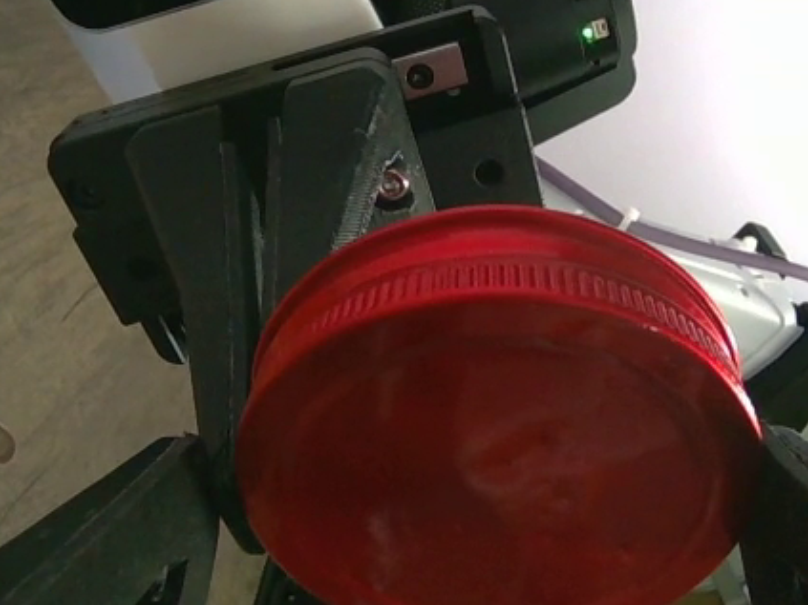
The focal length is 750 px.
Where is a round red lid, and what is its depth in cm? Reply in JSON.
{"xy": [499, 445], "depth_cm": 8.3}
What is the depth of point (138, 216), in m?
0.16
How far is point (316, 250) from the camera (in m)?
0.12
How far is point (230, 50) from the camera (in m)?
0.17
